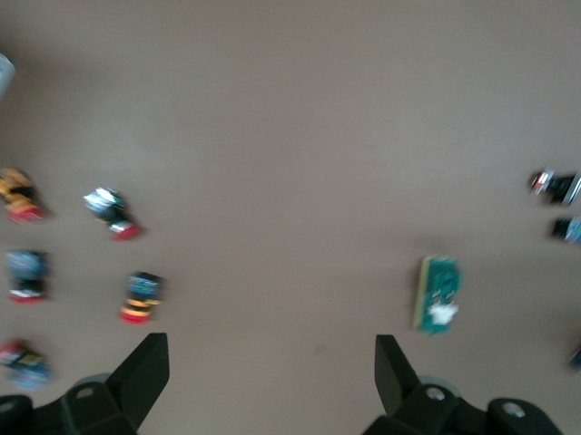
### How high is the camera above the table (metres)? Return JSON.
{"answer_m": 0.566}

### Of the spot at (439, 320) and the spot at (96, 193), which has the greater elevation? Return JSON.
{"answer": "spot at (439, 320)"}

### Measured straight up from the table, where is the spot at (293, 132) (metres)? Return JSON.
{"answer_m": 0.000}

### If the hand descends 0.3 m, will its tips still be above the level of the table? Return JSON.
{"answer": true}

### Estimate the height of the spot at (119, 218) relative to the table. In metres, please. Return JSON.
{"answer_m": 0.020}

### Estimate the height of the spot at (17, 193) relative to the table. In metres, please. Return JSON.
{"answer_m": 0.021}

